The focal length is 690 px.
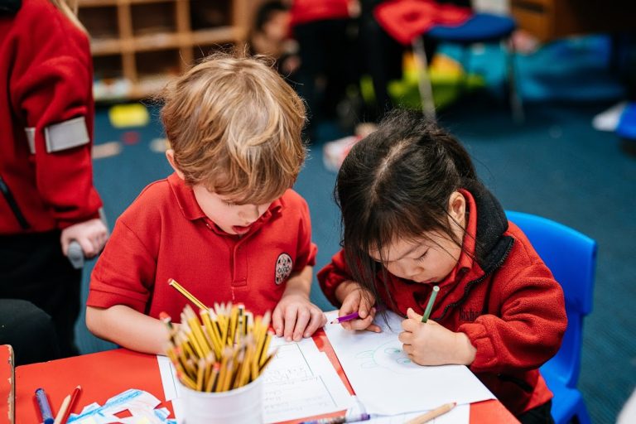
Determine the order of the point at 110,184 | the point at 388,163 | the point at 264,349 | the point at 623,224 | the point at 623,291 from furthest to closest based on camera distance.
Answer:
1. the point at 110,184
2. the point at 623,224
3. the point at 623,291
4. the point at 388,163
5. the point at 264,349

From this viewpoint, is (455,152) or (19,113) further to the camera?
(19,113)

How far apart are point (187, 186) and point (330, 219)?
188 centimetres

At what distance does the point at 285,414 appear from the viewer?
2.86ft

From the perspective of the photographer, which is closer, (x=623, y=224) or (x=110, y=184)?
(x=623, y=224)

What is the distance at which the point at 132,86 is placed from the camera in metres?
4.49

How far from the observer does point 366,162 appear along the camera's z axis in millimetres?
1057

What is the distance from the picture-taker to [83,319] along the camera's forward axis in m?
2.25

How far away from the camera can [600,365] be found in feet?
6.59

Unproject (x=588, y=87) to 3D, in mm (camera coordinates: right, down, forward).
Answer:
(1743, -803, 4422)

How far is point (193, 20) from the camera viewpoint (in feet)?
15.2

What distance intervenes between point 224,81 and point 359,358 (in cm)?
45

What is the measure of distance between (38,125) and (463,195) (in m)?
0.82

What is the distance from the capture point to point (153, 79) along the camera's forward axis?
4617 millimetres

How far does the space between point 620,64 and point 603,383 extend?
3.35 metres

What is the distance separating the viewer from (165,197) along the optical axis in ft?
3.70

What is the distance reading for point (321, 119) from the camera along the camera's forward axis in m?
4.15

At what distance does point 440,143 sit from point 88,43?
2.55 ft

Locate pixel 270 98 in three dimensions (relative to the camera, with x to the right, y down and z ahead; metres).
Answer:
(-0.07, -0.17, 1.01)

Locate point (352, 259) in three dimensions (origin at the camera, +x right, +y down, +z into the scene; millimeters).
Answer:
(58, 80, 1152)

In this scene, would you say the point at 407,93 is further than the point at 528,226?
Yes

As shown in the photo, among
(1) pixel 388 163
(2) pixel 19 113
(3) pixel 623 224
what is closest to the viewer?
(1) pixel 388 163

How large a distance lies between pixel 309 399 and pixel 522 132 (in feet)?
10.4
